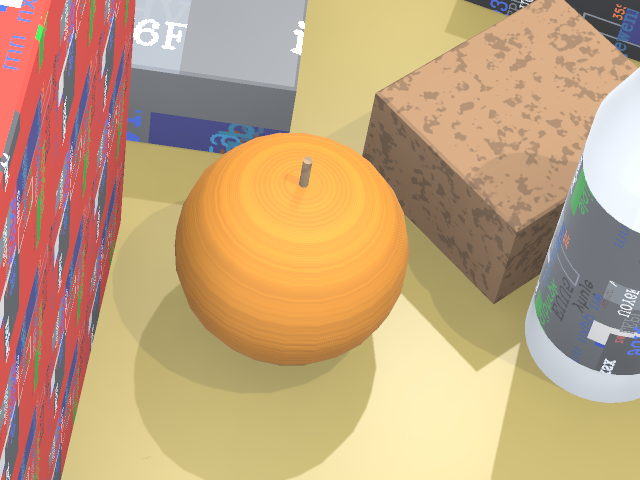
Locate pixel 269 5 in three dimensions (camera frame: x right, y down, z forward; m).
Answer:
(-0.015, -0.070, 0.636)

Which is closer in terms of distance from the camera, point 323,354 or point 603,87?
point 323,354

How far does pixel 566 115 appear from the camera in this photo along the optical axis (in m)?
0.621

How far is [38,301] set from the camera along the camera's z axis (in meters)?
0.443

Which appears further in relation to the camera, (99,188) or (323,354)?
(323,354)

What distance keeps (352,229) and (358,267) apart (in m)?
0.010

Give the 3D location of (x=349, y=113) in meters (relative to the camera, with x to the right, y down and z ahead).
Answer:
(0.009, -0.039, 0.661)

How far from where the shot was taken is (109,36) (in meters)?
0.496

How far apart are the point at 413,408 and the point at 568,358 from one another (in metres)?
0.046

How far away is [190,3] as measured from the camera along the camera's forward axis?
633mm

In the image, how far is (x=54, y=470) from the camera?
1.801 feet

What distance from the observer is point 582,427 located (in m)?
0.603

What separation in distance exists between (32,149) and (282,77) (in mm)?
237

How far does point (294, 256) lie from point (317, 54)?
0.428ft

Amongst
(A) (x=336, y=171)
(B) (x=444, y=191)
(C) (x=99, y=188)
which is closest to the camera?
(C) (x=99, y=188)

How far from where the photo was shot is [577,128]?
2.030 feet

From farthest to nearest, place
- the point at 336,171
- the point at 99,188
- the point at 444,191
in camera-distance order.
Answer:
the point at 444,191 > the point at 336,171 > the point at 99,188

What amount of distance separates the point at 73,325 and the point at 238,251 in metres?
0.054

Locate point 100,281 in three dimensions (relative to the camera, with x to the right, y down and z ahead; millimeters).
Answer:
(-61, 11, 590)

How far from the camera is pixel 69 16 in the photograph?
41.0cm

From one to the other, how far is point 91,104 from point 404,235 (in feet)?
0.422

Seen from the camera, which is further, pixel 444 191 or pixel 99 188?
pixel 444 191

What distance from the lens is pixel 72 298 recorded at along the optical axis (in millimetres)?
517
